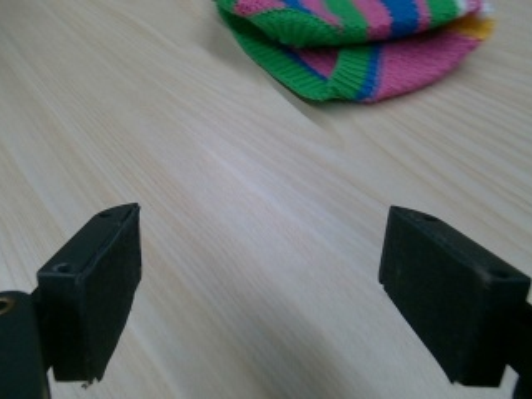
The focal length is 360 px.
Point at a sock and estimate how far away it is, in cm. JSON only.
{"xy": [356, 50], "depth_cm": 20.8}
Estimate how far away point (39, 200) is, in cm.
18.3
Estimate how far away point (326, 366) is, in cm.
13.3
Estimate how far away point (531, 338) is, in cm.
6.1
